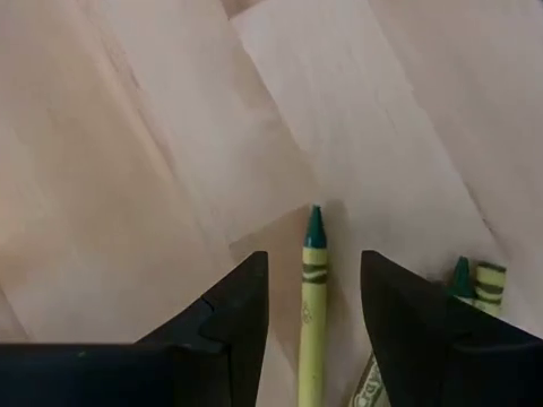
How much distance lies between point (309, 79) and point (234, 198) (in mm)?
49

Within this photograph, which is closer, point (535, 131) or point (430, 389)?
point (430, 389)

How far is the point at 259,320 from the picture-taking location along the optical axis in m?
0.082

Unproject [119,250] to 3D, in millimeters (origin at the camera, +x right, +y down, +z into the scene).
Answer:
(-55, 17, 135)

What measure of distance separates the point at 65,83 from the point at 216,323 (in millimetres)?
117

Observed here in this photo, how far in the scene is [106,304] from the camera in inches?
5.33

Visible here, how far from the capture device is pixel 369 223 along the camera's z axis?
0.126m

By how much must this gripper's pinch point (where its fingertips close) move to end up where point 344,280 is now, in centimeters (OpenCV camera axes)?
(1.2, 0.7, 1.9)

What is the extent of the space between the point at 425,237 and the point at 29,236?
0.143 metres

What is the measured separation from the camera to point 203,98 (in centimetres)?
13.1

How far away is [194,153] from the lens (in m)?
0.132

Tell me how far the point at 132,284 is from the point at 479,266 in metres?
0.121

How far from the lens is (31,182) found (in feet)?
0.450

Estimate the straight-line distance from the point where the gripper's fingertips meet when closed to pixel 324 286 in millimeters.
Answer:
16

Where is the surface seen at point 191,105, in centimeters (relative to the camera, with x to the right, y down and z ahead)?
(-2.8, -3.5, 13.1)

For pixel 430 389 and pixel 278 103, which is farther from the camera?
pixel 278 103

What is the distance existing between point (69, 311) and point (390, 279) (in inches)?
4.63

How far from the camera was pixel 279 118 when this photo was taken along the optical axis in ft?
0.422

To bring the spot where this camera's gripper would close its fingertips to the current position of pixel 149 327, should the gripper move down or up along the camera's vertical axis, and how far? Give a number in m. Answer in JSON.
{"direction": "down", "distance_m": 0.025}

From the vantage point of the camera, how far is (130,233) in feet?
0.440

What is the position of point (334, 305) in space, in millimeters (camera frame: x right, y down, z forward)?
(22, 36, 128)

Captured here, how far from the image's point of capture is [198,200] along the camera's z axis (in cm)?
13.2

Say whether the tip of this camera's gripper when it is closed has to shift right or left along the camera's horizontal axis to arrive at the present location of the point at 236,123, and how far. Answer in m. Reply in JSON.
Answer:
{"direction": "left", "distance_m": 0.026}

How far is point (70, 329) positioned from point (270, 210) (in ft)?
0.284
